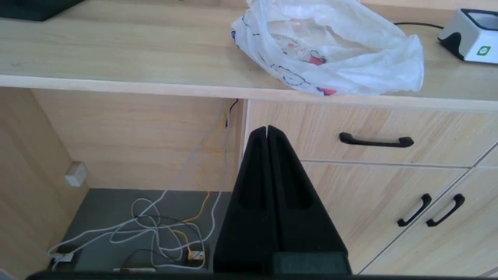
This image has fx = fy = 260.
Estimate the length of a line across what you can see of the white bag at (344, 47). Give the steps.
Physical span: about 24.4 cm
Opposite edges: (240, 47), (422, 47)
Span in pixels = 422 - 240 = 182 px
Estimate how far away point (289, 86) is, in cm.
36.8
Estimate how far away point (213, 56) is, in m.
0.423
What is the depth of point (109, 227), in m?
1.118
